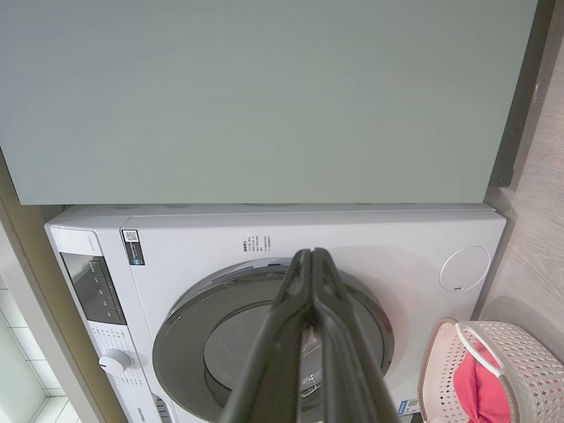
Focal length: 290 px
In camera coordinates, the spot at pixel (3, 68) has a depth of 42.1 cm.
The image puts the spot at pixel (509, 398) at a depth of 35.4 cm.
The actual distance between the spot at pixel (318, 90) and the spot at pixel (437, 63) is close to 19.1 cm.
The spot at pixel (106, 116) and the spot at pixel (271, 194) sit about 26.4 cm from each other.
